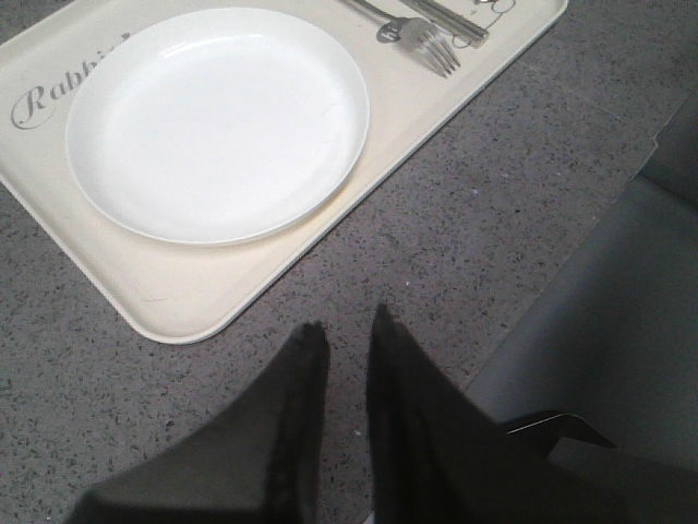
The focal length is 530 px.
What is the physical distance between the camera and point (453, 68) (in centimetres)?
37.0

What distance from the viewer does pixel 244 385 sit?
0.273 m

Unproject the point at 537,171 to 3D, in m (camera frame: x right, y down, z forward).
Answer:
(0.116, -0.041, 0.332)

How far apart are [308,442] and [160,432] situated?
21.0cm

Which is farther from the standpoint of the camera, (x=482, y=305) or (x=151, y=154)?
(x=151, y=154)

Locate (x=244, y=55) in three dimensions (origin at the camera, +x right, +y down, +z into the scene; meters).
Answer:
(-0.073, -0.128, 0.376)

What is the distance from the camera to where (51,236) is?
11.90 inches

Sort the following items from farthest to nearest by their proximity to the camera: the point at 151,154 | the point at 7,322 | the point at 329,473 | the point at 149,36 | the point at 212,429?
the point at 149,36 → the point at 151,154 → the point at 7,322 → the point at 329,473 → the point at 212,429

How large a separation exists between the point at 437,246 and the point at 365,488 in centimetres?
13.3

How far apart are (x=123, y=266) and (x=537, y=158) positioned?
25.5 centimetres

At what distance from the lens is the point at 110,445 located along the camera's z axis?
26.1 cm

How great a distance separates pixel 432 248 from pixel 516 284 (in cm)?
5.0

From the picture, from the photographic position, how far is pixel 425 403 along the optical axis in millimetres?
83

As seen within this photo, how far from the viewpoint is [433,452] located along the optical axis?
0.072 meters

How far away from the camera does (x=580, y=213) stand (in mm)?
318

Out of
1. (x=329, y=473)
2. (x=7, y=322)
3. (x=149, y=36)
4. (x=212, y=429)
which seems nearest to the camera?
(x=212, y=429)

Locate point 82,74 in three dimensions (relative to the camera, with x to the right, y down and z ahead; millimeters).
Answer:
(-186, -113, 374)

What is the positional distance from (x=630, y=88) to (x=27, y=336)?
15.69 inches

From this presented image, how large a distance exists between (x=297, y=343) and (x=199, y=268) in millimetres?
210

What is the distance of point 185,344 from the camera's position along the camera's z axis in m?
0.282

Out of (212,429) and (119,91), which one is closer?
(212,429)

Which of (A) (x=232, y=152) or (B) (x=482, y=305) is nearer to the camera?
(B) (x=482, y=305)

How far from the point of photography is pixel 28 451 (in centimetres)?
26.0
